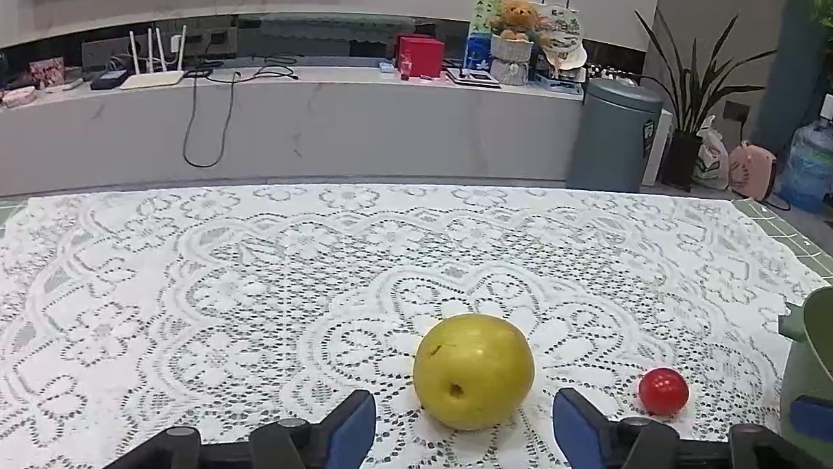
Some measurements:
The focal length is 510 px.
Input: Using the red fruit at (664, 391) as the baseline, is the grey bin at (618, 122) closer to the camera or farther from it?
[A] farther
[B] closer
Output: A
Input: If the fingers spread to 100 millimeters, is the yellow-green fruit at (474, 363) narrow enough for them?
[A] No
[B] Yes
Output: B
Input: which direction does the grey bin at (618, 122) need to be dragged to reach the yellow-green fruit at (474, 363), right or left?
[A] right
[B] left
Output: B
